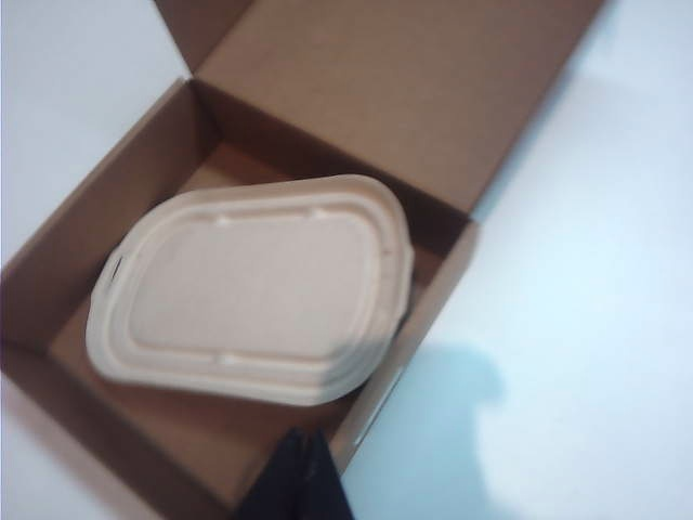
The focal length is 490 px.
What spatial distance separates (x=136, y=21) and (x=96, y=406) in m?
0.325

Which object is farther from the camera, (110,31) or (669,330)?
(110,31)

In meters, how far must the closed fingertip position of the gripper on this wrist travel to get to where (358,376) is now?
0.130

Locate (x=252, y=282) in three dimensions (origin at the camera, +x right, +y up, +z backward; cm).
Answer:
(-5.7, -1.4, -28.0)

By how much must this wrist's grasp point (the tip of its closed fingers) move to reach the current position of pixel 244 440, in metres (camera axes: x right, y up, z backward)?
(-0.052, -0.064, -0.180)

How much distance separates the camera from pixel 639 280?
278 millimetres

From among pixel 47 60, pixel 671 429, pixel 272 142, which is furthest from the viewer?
pixel 47 60

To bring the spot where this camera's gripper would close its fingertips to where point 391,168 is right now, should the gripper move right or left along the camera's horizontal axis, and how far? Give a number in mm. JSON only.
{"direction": "right", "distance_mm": 29}

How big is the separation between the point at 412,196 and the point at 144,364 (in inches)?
6.72

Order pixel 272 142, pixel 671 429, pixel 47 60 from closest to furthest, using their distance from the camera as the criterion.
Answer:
1. pixel 671 429
2. pixel 272 142
3. pixel 47 60

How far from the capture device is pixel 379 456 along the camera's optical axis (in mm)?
262

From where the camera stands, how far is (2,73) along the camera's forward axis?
43.1 centimetres

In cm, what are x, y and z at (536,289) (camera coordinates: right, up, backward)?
(10.6, -1.8, -28.5)

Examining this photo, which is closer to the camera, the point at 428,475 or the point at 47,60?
the point at 428,475

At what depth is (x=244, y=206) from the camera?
0.993 ft

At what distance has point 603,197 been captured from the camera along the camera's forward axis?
0.986 ft

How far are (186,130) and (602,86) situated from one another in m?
0.278

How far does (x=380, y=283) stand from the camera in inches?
9.63

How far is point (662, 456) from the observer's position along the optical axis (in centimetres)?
24.2

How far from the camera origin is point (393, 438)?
265 mm

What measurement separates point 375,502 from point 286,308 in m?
0.110

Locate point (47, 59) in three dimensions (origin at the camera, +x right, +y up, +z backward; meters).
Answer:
(-0.265, 0.173, -0.428)

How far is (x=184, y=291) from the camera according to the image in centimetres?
29.3

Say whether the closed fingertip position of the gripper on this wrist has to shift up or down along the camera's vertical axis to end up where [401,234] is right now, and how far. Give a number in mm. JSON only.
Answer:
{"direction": "up", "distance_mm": 49}

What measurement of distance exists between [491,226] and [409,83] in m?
0.099

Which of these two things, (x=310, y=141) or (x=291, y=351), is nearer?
(x=291, y=351)

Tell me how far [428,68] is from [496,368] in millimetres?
170
